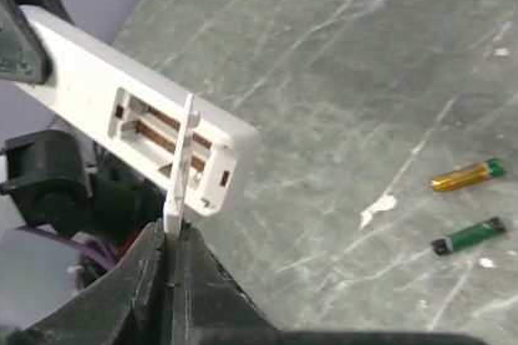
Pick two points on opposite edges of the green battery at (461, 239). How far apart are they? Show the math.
Physical span ≈ 4.3 cm
Edge pixels: (433, 250), (503, 223)
Span in pixels = √((503 - 433)² + (250 - 223)²) = 75 px
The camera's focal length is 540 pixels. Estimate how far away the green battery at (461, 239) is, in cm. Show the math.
Distance = focal length × physical span / span in pixels = 540 × 4.3 / 75 = 31.0 cm
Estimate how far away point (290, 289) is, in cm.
42.1
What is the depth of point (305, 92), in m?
0.475
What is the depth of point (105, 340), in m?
0.069
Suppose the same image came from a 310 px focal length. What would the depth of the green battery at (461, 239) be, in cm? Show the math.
Distance = focal length × physical span / span in pixels = 310 × 4.3 / 75 = 17.8 cm
